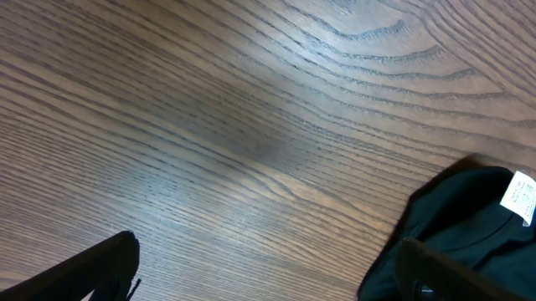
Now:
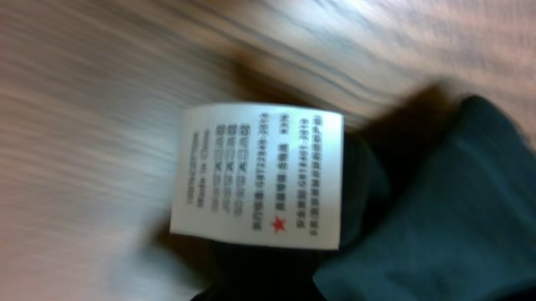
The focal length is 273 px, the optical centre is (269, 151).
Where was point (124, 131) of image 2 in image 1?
[197, 139]
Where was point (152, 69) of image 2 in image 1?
[220, 103]
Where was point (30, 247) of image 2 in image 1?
[113, 223]
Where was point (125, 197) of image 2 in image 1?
[187, 184]
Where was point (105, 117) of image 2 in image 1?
[188, 130]
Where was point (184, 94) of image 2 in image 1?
[235, 117]
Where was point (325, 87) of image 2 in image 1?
[311, 114]
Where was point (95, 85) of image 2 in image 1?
[187, 111]
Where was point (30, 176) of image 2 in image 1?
[132, 168]
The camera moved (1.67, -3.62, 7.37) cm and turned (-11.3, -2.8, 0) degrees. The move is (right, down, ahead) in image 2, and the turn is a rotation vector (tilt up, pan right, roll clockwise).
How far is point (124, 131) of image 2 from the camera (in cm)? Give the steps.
In image 1: (197, 139)
Lens distortion: small
Corrected for the turn = (197, 139) rotated by (11.3, 2.8, 0) degrees = (209, 84)
Parallax in x = 209 - 124 = 85 px
Pixels from centre = 209 - 269 = -60 px
Depth = (focal length * move right - pixels from centre * move ahead) / parallax = (273 * 1.67 - (-60) * 7.37) / 85 = (455.91 - (-442.2)) / 85 = 898.11 / 85 = 10.6 cm
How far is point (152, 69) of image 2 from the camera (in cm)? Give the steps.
In image 1: (220, 103)
Lens distortion: small
Corrected for the turn = (220, 103) rotated by (11.3, 2.8, 0) degrees = (231, 45)
Parallax in x = 231 - 152 = 79 px
Pixels from centre = 231 - 269 = -38 px
Depth = (focal length * move right - pixels from centre * move ahead) / parallax = (273 * 1.67 - (-38) * 7.37) / 79 = (455.91 - (-280.06)) / 79 = 735.97 / 79 = 9.3 cm
